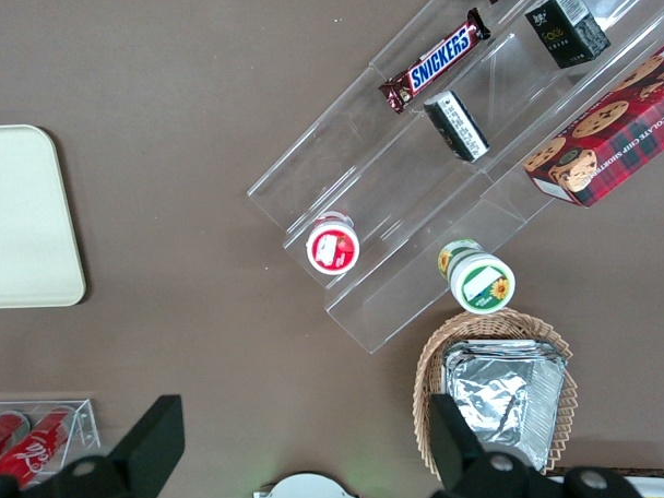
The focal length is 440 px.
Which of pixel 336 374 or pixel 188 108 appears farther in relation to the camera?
pixel 336 374

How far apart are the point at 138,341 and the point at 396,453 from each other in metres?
0.443

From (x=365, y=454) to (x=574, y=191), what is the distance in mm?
539

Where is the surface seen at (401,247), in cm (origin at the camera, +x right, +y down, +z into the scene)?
(8.9, -0.2, 55.7)

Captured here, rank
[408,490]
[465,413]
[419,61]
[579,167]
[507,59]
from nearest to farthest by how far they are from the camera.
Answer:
[579,167], [419,61], [507,59], [465,413], [408,490]

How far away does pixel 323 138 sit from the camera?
1.851 ft

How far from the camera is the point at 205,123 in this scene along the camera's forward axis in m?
0.565

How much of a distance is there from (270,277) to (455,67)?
36.2 centimetres

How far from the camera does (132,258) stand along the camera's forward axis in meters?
0.619

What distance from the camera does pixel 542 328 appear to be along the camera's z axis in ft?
1.950

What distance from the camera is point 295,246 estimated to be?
593mm

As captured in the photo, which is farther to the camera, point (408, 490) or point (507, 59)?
point (408, 490)

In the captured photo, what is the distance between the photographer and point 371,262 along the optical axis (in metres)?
0.576

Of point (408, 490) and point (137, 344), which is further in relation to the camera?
point (408, 490)

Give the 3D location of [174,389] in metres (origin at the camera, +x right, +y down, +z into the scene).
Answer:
(-0.246, 0.219, 0.681)

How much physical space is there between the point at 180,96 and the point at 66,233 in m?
0.249

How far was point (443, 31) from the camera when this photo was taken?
0.529m

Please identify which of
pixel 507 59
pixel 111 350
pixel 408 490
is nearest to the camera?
pixel 507 59

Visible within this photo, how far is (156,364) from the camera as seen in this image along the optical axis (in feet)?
2.192

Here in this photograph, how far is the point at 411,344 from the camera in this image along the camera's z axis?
2.141ft

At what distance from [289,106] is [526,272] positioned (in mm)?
399

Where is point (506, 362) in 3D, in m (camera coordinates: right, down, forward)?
(0.237, 0.154, 0.590)

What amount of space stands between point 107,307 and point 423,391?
47.5 cm
